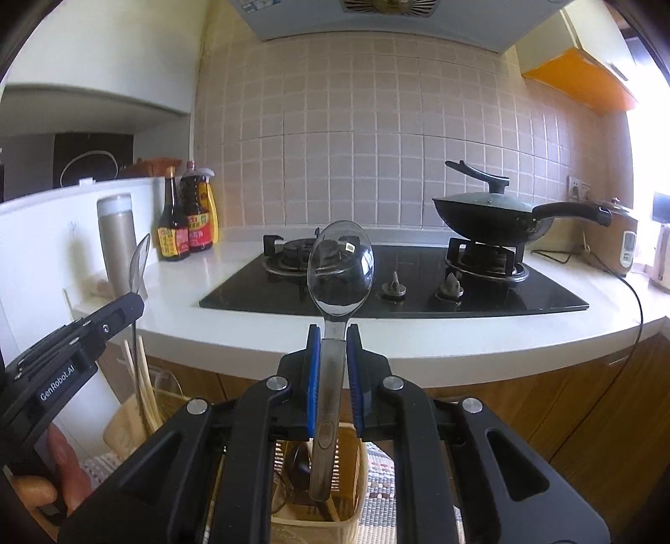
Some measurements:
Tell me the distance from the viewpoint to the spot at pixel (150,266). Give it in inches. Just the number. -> 23.8
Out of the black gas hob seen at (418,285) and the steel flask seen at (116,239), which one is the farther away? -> black gas hob
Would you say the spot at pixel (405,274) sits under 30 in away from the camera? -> Yes.
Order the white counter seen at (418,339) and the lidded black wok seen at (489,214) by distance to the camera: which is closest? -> white counter
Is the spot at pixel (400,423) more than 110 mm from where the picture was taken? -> No.
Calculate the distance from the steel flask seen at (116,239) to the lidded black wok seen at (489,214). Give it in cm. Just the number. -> 66.2
